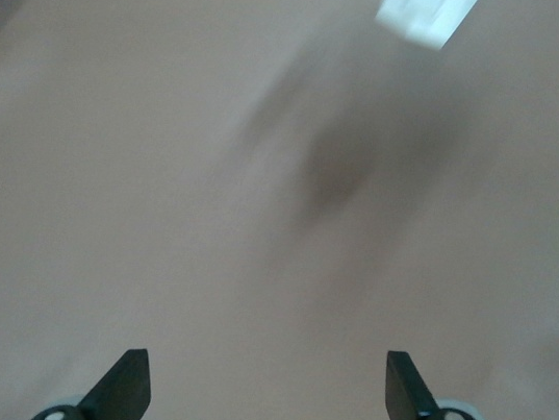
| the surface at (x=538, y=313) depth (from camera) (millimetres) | 589 |
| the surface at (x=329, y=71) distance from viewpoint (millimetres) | 595 |
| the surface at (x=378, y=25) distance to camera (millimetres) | 618 |
